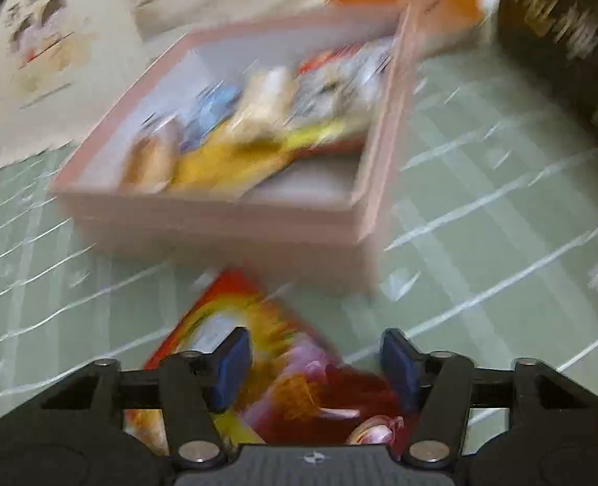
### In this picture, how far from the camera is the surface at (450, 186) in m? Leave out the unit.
0.212

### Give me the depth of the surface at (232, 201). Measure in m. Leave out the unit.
0.152

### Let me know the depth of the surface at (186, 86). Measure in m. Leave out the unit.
0.319

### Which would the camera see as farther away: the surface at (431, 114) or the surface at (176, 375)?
surface at (431, 114)

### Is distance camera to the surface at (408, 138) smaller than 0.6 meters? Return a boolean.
True

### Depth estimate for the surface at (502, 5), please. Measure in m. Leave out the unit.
0.256

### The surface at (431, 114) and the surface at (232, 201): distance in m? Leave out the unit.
0.175

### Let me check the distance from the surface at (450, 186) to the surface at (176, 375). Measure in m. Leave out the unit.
0.184

